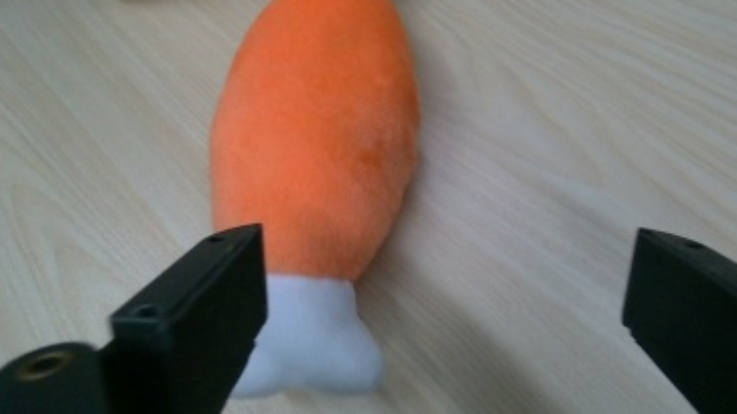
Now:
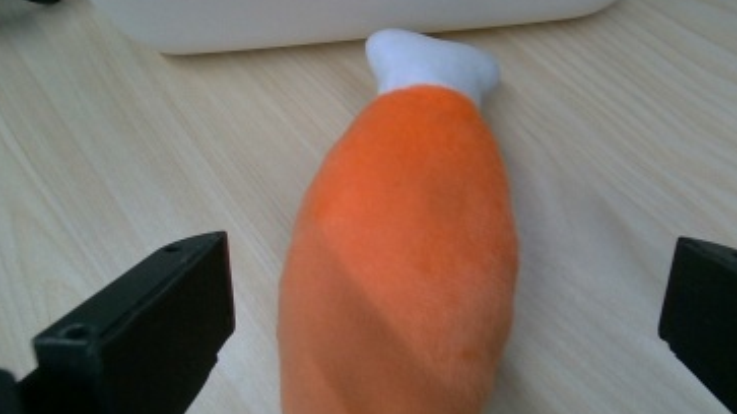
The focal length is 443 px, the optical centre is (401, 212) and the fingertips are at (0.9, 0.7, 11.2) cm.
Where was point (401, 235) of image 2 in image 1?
[302, 65]
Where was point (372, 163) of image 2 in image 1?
[280, 19]
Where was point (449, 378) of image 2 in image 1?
[348, 175]
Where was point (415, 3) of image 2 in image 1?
out of view
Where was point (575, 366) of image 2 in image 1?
[484, 199]
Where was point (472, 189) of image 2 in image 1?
[366, 31]
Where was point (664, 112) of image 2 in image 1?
out of view
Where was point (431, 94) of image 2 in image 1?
out of view
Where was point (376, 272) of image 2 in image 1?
[281, 93]
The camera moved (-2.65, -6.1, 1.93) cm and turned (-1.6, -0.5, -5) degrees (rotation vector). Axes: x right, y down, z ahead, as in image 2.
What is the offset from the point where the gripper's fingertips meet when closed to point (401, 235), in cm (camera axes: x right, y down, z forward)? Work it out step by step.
Match in image 1: (302, 65)
Lens distortion: small
Corrected for the turn = (302, 65) rotated by (1.6, 0.5, 5) degrees = (319, 43)
Shift in y = 43 - 235 = -192 px
Pixels from centre = 43 - 212 = -169 px
Depth = (focal length × move down - pixels from centre × move ahead) / shift = (443 × (-6.1) - (-169) × 1.93) / (-192) = (-2702.3 - (-326.17)) / (-192) = -2376.13 / (-192) = 12.4 cm
Right of the camera = (x - centre x) × depth / focal length = (401 - 401) × 12.4 / 443 = 0.0 cm
Down from the camera = (y - centre y) × depth / focal length = (235 - 212) × 12.4 / 443 = 0.6 cm
Offset = (right, down, depth) - fingertips = (0.0, 0.6, 12.4) - (0.9, 0.7, 11.2) = (-0.9, -0.1, 1.2) cm
Would closing now pinch that exact spot? maybe
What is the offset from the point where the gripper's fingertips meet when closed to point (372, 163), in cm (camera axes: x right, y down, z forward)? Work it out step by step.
Match in image 1: (280, 19)
Lens distortion: small
Corrected for the turn = (280, 19) rotated by (1.6, 0.5, 5) degrees = (301, -5)
Shift in y = -5 - 163 = -168 px
Pixels from centre = -5 - 212 = -217 px
Depth = (focal length × move down - pixels from centre × move ahead) / shift = (443 × (-6.1) - (-217) × 1.93) / (-168) = (-2702.3 - (-418.81)) / (-168) = -2283.49 / (-168) = 13.6 cm
Right of the camera = (x - centre x) × depth / focal length = (372 - 401) × 13.6 / 443 = -0.9 cm
Down from the camera = (y - centre y) × depth / focal length = (163 - 212) × 13.6 / 443 = -1.5 cm
Offset = (right, down, depth) - fingertips = (-0.9, -1.5, 13.6) - (0.9, 0.7, 11.2) = (-1.8, -2.2, 2.4) cm
Would closing now pinch that exact spot? no
